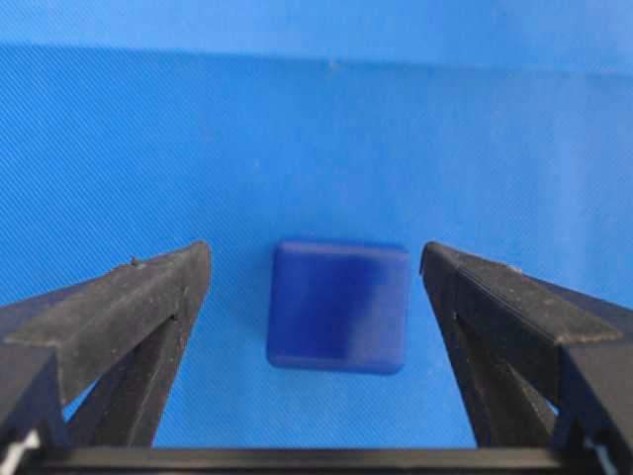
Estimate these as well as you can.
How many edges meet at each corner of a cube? Three edges meet at each corner of a cube.
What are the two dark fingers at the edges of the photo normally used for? They are normally used for gripping and holding objects.
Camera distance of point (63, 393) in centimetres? 9.2cm.
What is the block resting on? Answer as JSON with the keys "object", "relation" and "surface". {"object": "block", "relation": "on", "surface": "blue cloth"}
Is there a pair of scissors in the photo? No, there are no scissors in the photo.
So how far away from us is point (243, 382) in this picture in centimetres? 21.9cm.
